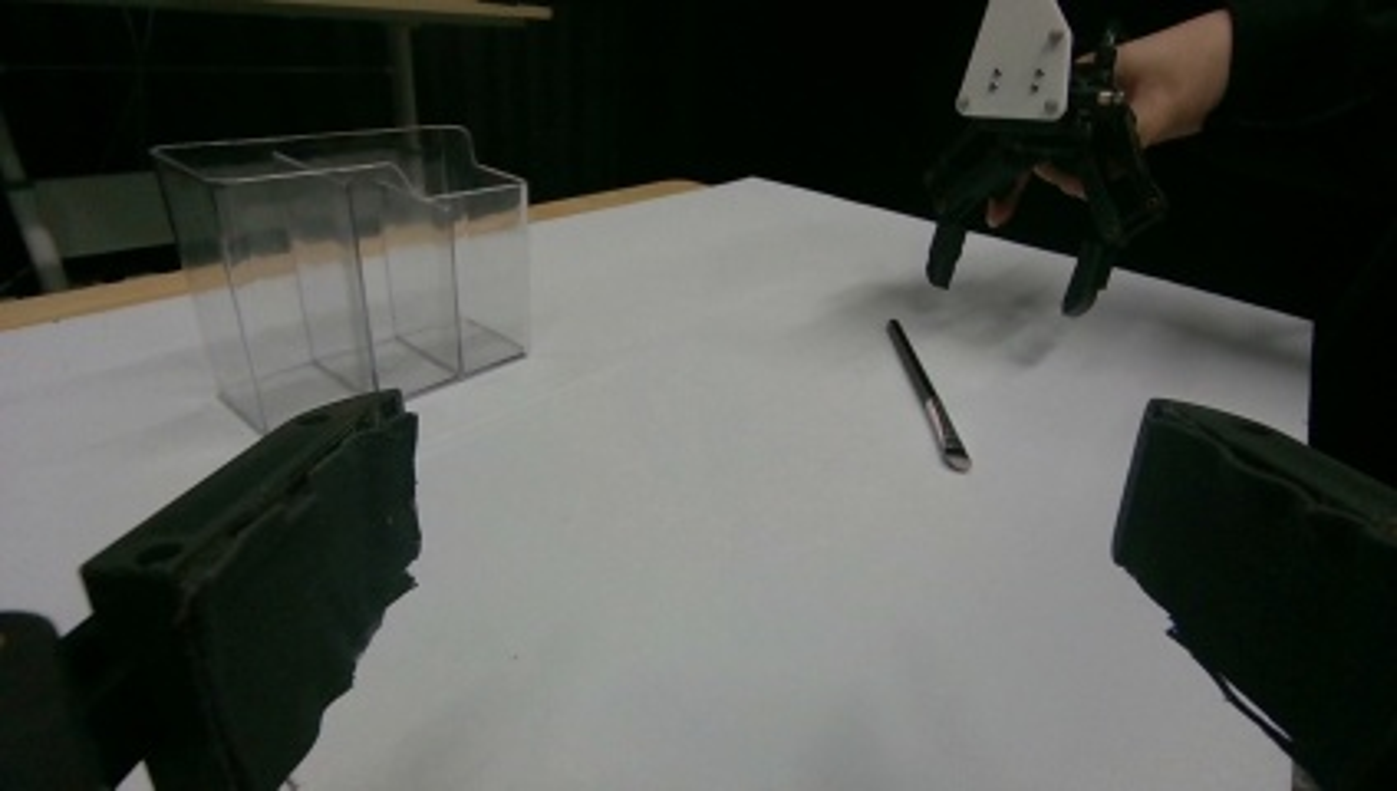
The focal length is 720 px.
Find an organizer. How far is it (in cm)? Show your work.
Location: (350, 232)
Edge pixels: (194, 293), (526, 210)
Size in the image = sqrt((526 - 194)^2 + (293 - 210)^2) = 342 px
Real size: about 13.4 cm
Depth = focal length * real size / size in the image = 720 * 13.4 / 342 = 28.2 cm
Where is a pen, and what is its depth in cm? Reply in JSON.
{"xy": [953, 449], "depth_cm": 30.9}
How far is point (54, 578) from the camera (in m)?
0.209
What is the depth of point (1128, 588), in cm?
24.8
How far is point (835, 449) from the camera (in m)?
0.311
